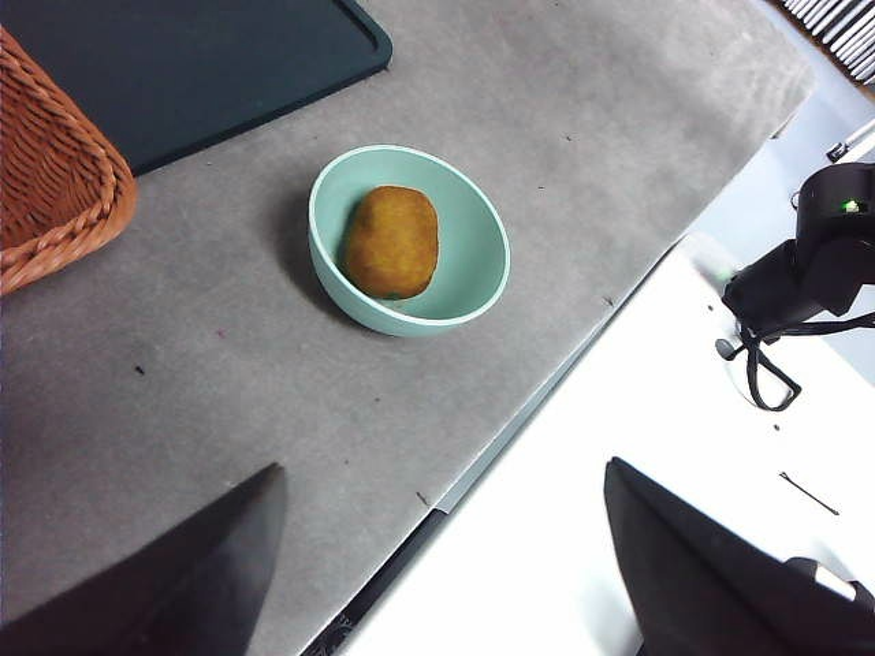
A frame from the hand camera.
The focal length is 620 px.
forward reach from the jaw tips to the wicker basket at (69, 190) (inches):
7.4
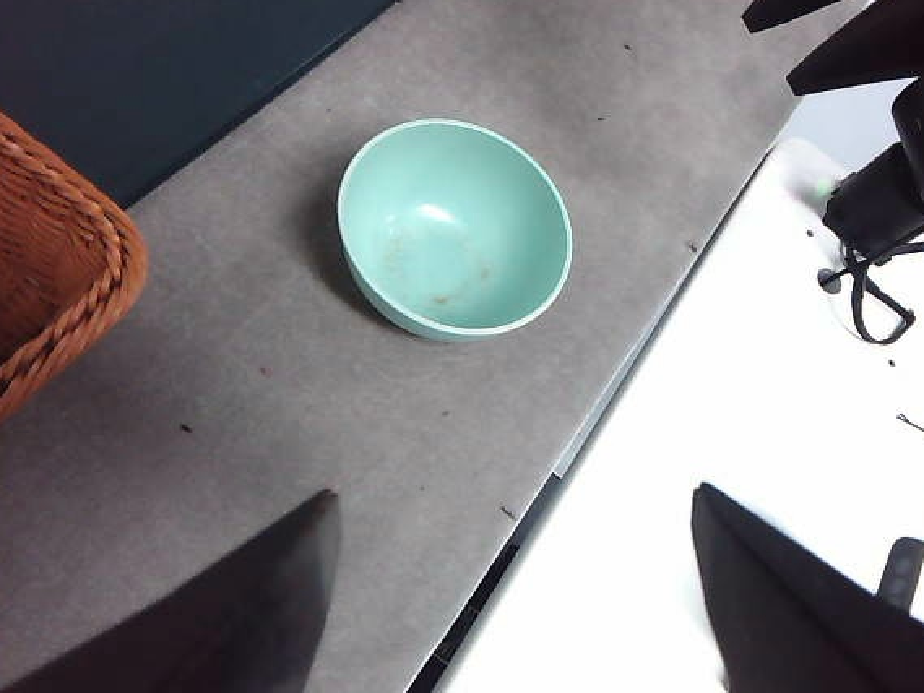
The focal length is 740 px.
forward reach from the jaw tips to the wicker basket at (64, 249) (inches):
7.8
